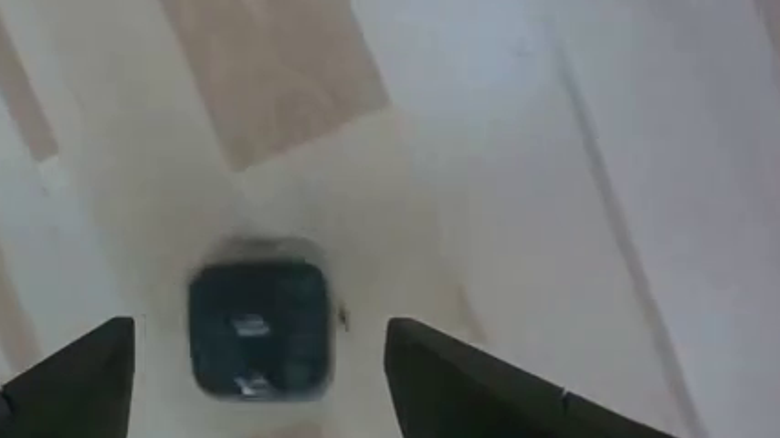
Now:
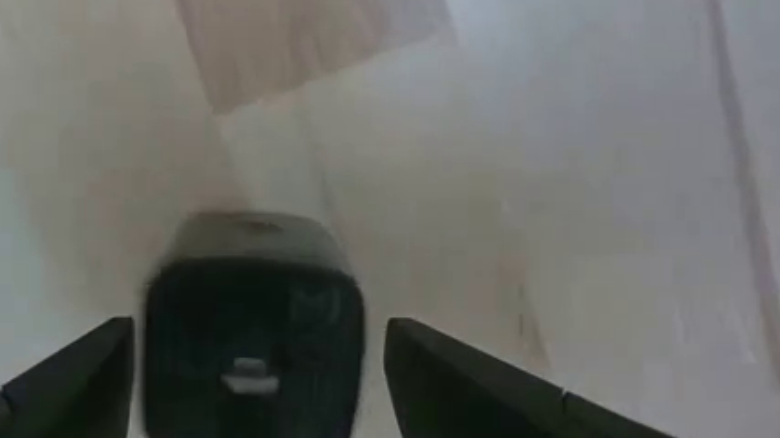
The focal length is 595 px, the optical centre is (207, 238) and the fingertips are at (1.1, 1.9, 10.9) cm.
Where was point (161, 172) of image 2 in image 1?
[195, 212]
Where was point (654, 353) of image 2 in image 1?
[564, 328]
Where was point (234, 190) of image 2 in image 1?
[248, 222]
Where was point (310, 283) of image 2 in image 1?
[290, 275]
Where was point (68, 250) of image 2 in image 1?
[130, 267]
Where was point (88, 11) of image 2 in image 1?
[143, 108]
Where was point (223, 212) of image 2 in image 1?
[241, 237]
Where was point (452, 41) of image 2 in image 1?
[392, 114]
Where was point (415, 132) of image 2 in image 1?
[373, 177]
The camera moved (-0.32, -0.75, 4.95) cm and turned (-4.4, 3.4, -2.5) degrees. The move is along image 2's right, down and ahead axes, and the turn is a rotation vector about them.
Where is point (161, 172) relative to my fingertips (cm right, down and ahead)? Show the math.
In image 1: (195, 212)
Lens distortion: small
With the camera's turn undone = (195, 212) rotated by (4.4, -3.4, 2.5) degrees = (162, 165)
Shift in y = 165 - 172 = -7 px, too small to triangulate
Depth by eye ~ 11.7 cm
Right of the camera = (x - centre x) * depth / focal length = (161 - 207) * 11.7 / 595 = -0.9 cm
Down from the camera = (y - centre y) * depth / focal length = (172 - 238) * 11.7 / 595 = -1.3 cm
From the fingertips = (right, down, depth) - fingertips = (-0.9, -1.3, 11.7) - (1.1, 1.9, 10.9) = (-2.0, -3.2, 0.8) cm
Between the fingers? no
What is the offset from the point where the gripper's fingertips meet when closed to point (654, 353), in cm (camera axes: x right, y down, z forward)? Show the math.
In image 1: (564, 328)
Lens distortion: small
With the camera's turn undone = (564, 328) rotated by (4.4, -3.4, 2.5) degrees = (511, 294)
Shift in x = 511 - 654 = -143 px
Pixels from centre = 511 - 207 = 304 px
Depth = (focal length * move right - pixels from centre * move ahead) / shift = (595 * (-0.32) - 304 * 4.95) / (-143) = (-190.4 - 1504.8) / (-143) = -1695.2 / (-143) = 11.9 cm
Right of the camera = (x - centre x) * depth / focal length = (654 - 207) * 11.9 / 595 = 8.9 cm
Down from the camera = (y - centre y) * depth / focal length = (353 - 238) * 11.9 / 595 = 2.3 cm
From the fingertips = (right, down, depth) - fingertips = (8.9, 2.3, 11.9) - (1.1, 1.9, 10.9) = (7.8, 0.4, 1.0) cm
Between the fingers? no
